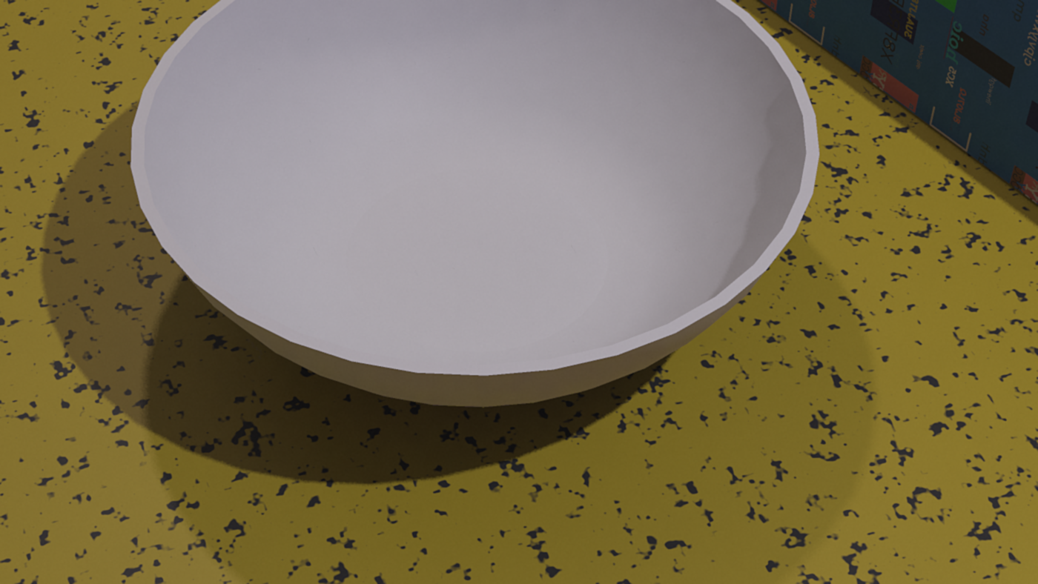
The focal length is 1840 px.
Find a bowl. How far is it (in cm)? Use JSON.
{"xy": [474, 183], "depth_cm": 48.7}
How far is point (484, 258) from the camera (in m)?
0.467
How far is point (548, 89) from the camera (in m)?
0.497
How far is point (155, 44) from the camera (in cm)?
53.3
